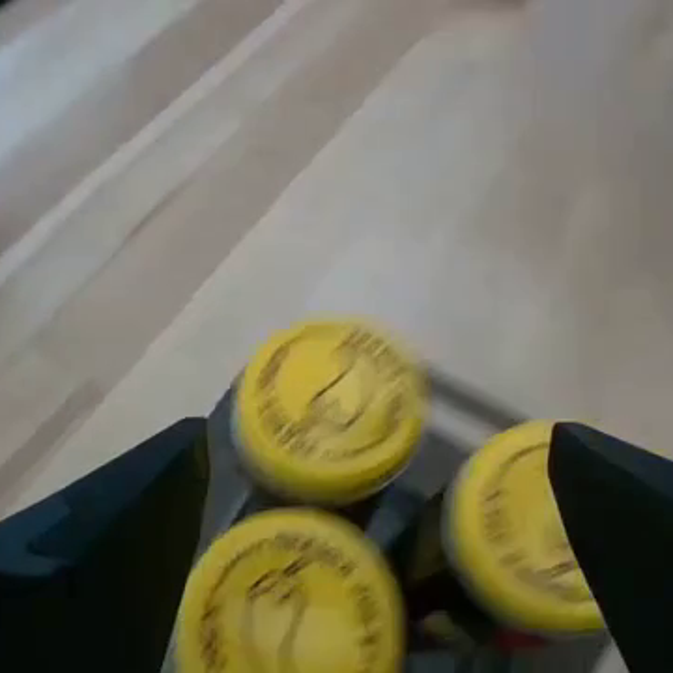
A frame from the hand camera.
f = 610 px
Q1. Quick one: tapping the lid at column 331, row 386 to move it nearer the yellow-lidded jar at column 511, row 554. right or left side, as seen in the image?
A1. left

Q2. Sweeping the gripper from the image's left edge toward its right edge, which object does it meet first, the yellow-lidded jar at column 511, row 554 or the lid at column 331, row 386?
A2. the lid

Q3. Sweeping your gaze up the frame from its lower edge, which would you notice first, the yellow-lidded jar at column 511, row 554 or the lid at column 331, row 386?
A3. the yellow-lidded jar

